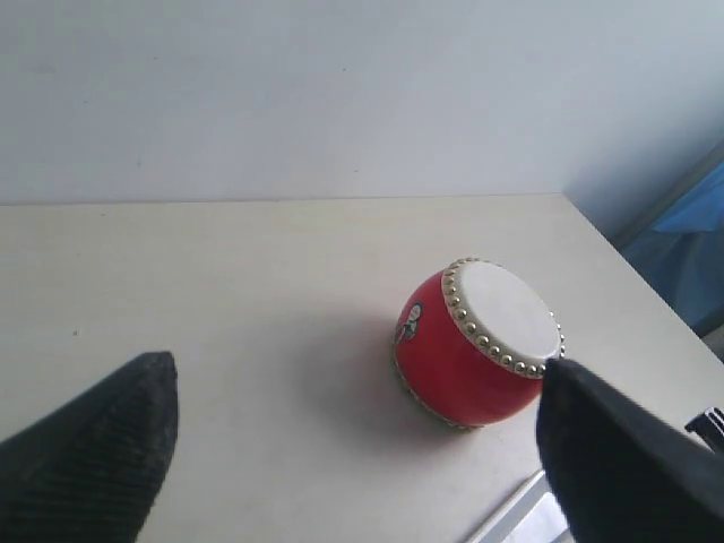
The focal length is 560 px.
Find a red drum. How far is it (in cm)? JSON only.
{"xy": [474, 352], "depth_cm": 43.4}
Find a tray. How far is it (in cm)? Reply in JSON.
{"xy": [522, 523], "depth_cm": 45.7}
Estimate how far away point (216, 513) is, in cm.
35.0
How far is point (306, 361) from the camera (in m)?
0.465
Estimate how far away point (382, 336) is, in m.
0.531
